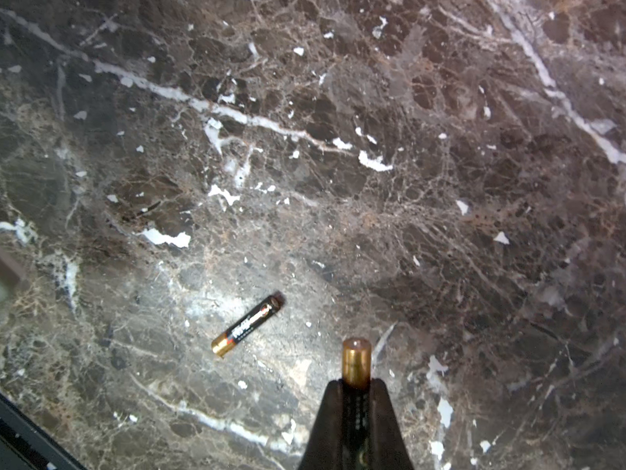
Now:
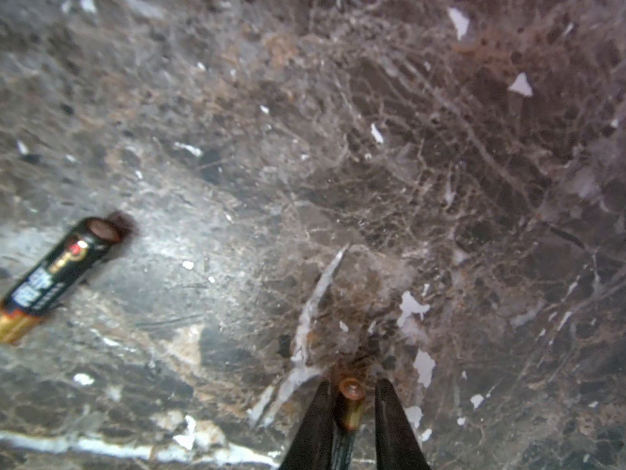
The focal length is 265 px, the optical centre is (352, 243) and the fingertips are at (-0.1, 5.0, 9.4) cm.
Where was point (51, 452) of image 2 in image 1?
[215, 429]
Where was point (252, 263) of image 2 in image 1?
[342, 326]
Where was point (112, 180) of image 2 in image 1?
[280, 277]
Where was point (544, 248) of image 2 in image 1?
[527, 336]
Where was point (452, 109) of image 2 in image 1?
[460, 249]
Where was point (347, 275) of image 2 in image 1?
[395, 340]
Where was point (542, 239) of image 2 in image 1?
[525, 330]
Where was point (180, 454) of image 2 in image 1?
[283, 446]
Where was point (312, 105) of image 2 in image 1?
[382, 245]
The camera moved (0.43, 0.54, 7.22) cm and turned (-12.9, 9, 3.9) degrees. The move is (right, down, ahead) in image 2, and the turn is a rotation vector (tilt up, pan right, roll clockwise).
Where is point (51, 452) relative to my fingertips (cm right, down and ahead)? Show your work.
Same point in image 1: (215, 429)
Lens distortion: small
Corrected for the turn = (215, 429) rotated by (12.9, -9, -3.9) degrees = (191, 372)
Parallax in x = 191 - 51 = 140 px
Pixels from centre = 191 - 352 = -161 px
Depth = (focal length · move right - pixels from centre · move ahead) / parallax = (265 · 0.43 - (-161) · 7.22) / 140 = (113.95 - (-1162.42)) / 140 = 1276.37 / 140 = 9.1 cm
Right of the camera ≈ -10.4 cm
Down from the camera ≈ 6.7 cm
From the fingertips = (right, down, depth) - fingertips = (-10.4, 6.7, 9.1) - (-0.1, 5.0, 9.4) = (-10.3, 1.7, -0.3) cm
Between the fingers? no
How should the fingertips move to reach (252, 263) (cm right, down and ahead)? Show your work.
Same point in image 1: (342, 326)
Lens distortion: small
Corrected for the turn = (342, 326) rotated by (12.9, -9, -3.9) degrees = (305, 266)
Parallax in x = 305 - 252 = 53 px
Pixels from centre = 305 - 352 = -47 px
Depth = (focal length · move right - pixels from centre · move ahead) / parallax = (265 · 0.43 - (-47) · 7.22) / 53 = (113.95 - (-339.34)) / 53 = 453.29 / 53 = 8.6 cm
Right of the camera = (x - centre x) · depth / focal length = (252 - 352) · 8.6 / 265 = -3.2 cm
Down from the camera = (y - centre y) · depth / focal length = (263 - 243) · 8.6 / 265 = 0.6 cm
From the fingertips = (right, down, depth) - fingertips = (-3.2, 0.6, 8.6) - (-0.1, 5.0, 9.4) = (-3.1, -4.4, -0.8) cm
Between the fingers? no
